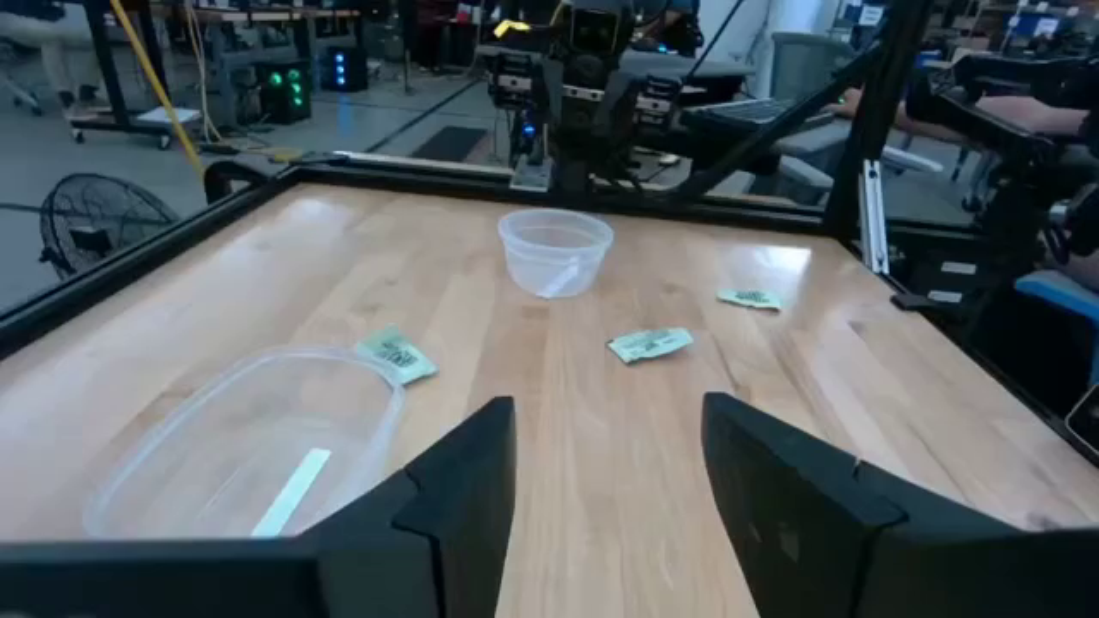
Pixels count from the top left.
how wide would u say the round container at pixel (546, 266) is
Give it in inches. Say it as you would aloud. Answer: four inches
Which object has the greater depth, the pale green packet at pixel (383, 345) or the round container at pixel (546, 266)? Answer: the round container
